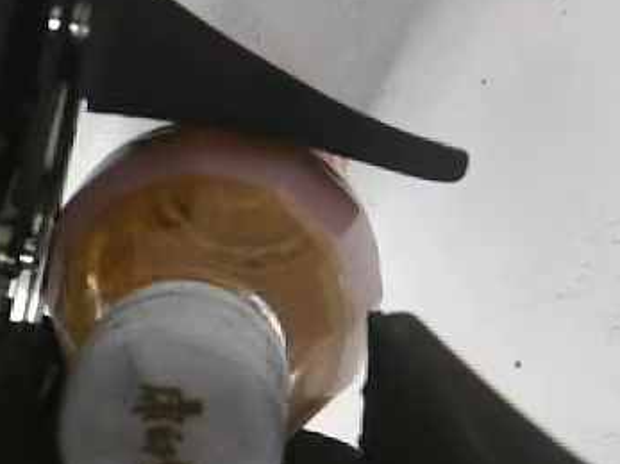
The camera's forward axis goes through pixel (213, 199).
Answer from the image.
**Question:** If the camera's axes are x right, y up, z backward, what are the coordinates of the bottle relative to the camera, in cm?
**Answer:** (0.0, -1.0, -14.0)

